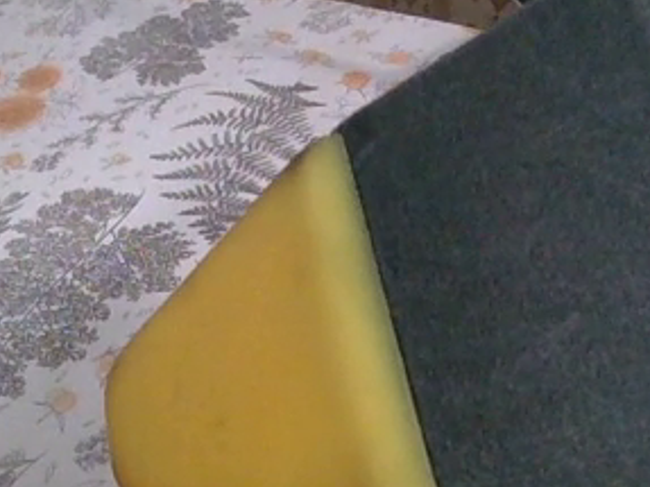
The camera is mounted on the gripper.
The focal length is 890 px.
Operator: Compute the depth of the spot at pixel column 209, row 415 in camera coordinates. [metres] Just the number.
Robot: 0.081
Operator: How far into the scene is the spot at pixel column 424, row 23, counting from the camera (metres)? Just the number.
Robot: 0.632
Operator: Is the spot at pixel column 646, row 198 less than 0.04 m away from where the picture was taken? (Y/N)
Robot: N
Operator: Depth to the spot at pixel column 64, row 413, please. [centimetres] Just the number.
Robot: 38.5
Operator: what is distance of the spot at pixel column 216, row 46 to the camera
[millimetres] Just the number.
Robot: 620
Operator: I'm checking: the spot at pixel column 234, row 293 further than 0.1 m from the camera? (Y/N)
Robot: N
